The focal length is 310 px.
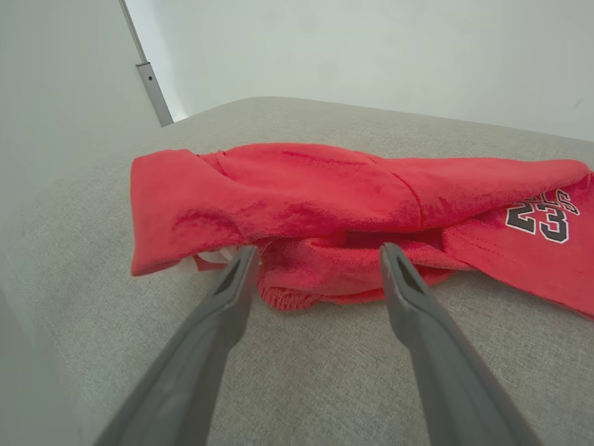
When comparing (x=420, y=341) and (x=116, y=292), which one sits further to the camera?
(x=116, y=292)

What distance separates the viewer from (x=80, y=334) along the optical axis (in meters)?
0.205

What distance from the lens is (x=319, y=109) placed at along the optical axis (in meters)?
0.474

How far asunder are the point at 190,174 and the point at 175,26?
96.5 centimetres

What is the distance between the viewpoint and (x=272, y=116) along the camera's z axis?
0.480 m

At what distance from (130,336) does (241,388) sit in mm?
87

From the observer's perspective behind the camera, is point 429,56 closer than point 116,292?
No

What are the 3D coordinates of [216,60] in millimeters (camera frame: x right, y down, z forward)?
(-216, -445, 892)

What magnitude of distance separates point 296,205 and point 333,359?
82mm

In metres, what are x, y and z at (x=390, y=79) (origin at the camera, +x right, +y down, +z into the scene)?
(0.183, -0.280, 0.597)

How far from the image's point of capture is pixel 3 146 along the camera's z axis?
0.836 m

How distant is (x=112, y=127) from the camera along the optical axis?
1035 millimetres

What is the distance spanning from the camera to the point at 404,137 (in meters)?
0.325

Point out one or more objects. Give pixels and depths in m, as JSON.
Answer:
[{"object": "red garment", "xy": [335, 186], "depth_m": 0.164}]

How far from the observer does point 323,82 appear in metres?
0.701

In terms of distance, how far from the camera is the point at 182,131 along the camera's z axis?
497 mm

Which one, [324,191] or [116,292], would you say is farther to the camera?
[116,292]

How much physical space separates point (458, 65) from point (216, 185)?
52.7 centimetres
